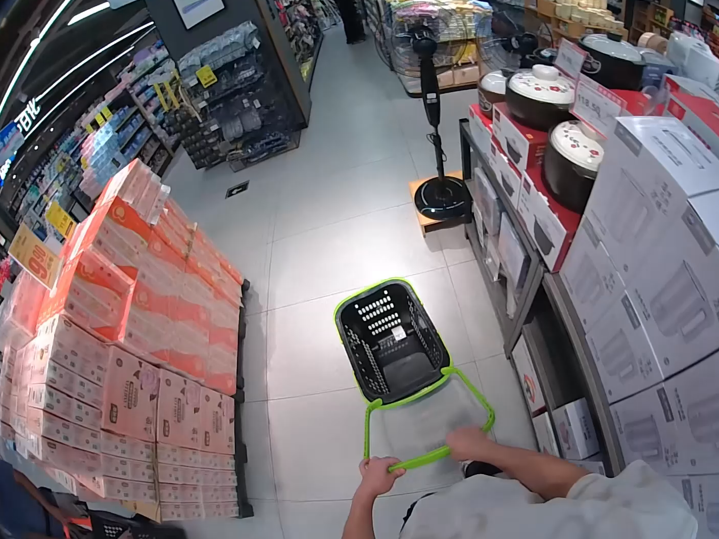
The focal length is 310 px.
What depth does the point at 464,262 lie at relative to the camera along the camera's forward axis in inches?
75.26

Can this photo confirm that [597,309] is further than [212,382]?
No

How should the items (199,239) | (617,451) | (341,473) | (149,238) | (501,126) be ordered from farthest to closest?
(199,239), (341,473), (149,238), (501,126), (617,451)

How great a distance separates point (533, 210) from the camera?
745 mm

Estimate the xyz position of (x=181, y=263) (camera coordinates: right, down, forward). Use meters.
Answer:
(-1.023, -0.041, 1.575)

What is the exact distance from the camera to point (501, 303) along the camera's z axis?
1530mm

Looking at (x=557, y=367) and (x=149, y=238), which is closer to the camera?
(x=557, y=367)

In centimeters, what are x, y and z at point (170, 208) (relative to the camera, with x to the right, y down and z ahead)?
(-111.9, -35.4, 156.6)

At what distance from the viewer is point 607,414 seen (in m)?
0.502

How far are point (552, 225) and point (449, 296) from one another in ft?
3.988

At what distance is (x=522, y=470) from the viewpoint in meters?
0.411

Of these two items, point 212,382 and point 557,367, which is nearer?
point 557,367

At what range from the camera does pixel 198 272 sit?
173.2 cm

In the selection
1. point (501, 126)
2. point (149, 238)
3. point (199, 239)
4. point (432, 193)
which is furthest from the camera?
point (432, 193)

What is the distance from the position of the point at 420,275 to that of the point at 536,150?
1.358 meters

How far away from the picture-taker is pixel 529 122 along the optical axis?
0.734 meters

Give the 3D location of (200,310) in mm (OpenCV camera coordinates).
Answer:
(-936, 226, 1653)

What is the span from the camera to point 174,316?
1.401 m

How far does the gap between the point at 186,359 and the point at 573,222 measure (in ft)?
5.681

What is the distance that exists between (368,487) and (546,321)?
861 millimetres

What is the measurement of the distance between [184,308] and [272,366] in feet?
2.386

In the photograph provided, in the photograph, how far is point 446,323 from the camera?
1742mm

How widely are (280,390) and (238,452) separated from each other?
54.3 centimetres
